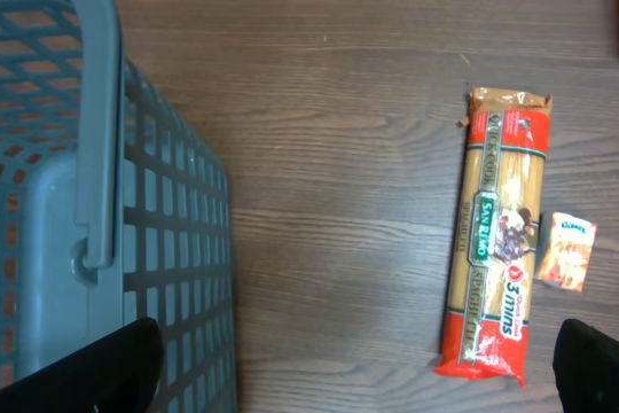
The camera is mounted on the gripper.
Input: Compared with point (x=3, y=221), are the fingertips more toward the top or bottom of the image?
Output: The fingertips are nearer the bottom of the image than point (x=3, y=221).
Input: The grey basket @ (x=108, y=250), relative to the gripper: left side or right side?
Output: Looks like left.
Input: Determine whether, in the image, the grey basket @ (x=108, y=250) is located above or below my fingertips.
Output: The grey basket @ (x=108, y=250) appears above the fingertips in the image.
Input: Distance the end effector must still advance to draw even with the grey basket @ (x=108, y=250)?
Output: Looks like 6.9 centimeters.
